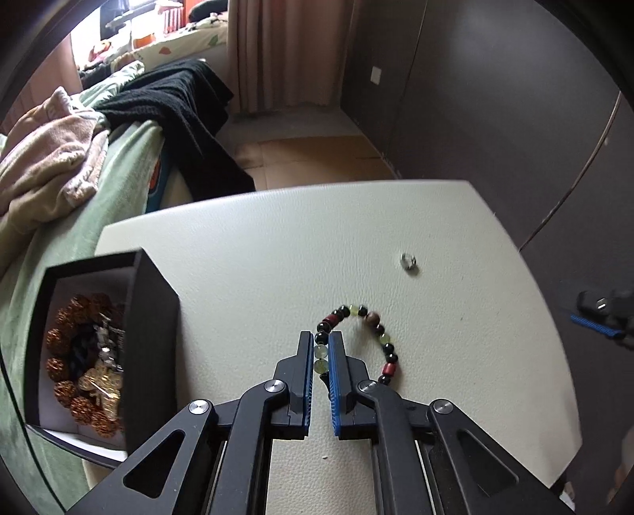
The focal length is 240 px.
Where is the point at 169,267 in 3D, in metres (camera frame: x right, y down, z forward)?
(-0.116, -0.006, 0.163)

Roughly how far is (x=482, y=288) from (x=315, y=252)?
14.5 centimetres

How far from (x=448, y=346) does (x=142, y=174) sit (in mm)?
469

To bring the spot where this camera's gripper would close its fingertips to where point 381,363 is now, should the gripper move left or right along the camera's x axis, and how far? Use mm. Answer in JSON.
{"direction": "right", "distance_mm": 39}

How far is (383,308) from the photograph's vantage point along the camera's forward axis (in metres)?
0.162

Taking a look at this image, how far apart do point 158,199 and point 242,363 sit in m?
0.462

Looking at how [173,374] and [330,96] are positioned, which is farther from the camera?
[330,96]

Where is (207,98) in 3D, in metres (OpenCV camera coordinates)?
(-0.419, -0.666, 0.670)

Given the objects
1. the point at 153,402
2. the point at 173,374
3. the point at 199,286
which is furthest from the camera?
the point at 199,286

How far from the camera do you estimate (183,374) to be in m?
0.126

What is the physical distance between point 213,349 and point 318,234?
0.376 ft

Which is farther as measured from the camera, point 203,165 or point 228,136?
point 228,136

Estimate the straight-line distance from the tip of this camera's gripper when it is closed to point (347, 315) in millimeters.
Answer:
32

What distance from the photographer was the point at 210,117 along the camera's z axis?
732 millimetres

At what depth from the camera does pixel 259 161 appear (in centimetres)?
94.8

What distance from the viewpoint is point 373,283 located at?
0.171m

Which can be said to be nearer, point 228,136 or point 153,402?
point 153,402

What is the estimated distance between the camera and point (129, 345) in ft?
0.267

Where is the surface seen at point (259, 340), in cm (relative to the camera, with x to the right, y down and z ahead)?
(-3.7, 4.0, 14.4)

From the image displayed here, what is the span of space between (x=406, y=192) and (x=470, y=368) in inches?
6.90

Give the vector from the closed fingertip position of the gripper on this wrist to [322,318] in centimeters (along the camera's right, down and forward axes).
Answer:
(0.3, -0.7, 2.4)

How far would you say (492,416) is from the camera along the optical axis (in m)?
0.120

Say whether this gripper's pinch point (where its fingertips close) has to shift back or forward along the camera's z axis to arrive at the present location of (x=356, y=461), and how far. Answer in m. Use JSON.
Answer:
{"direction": "back", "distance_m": 0.021}

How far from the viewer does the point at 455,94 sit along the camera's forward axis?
0.501m

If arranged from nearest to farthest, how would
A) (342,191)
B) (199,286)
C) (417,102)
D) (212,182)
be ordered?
(199,286) → (342,191) → (212,182) → (417,102)

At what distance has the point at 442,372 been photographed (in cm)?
13.9

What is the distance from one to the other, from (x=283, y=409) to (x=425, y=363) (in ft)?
0.359
